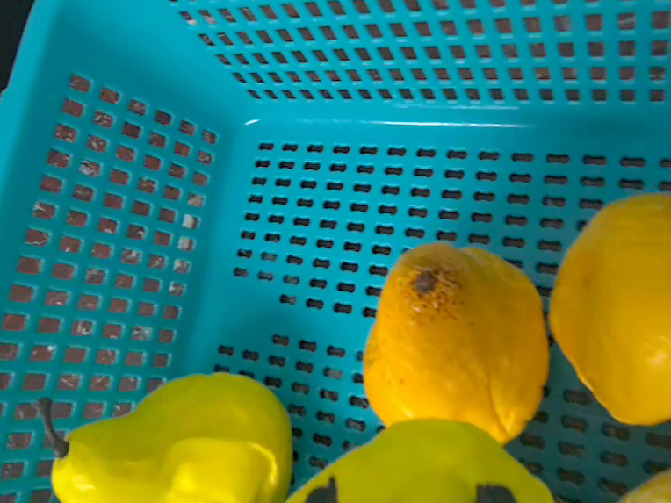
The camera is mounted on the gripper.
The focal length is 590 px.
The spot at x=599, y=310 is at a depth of 17.7cm.
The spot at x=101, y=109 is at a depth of 27.3cm.
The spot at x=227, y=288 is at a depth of 31.6cm.
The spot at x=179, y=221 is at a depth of 30.6cm.
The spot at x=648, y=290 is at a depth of 16.9cm.
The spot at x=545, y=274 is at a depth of 24.0cm.
